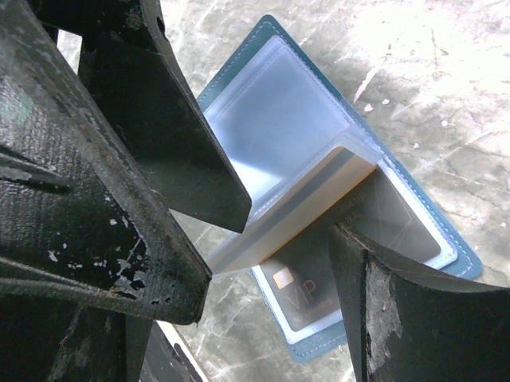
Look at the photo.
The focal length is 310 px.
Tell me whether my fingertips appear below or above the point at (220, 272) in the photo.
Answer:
Above
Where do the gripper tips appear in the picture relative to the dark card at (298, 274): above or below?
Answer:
Above
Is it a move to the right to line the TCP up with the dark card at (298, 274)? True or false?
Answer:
True
